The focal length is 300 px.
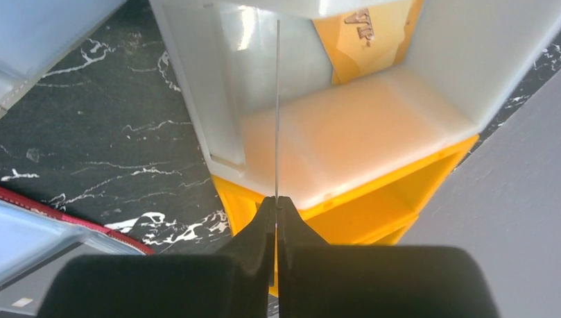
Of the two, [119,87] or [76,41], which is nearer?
[76,41]

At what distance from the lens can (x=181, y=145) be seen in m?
0.203

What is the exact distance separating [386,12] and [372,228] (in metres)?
0.184

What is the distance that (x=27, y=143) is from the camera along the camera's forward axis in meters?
0.155

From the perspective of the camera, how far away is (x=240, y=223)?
0.763 ft

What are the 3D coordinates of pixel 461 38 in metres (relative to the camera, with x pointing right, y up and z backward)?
(0.111, 0.074, -0.183)

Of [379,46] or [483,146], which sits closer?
[379,46]

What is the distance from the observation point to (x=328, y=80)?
21.2cm

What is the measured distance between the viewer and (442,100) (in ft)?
0.687

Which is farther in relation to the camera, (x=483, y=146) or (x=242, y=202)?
(x=483, y=146)

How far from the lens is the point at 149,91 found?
0.164m

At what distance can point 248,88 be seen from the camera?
187 millimetres

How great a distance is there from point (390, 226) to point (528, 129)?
311 mm

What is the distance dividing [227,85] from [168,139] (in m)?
0.085

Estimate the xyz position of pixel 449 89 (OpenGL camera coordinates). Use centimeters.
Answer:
(11.5, 4.7, -20.3)

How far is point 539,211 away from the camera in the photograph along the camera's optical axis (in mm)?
425

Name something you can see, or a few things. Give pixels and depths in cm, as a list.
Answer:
- thin credit card [277,110]: 19.9 cm
- white bin [348,146]: 18.5 cm
- orange tray [362,214]: 29.1 cm

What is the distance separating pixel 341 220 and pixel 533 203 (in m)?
0.342
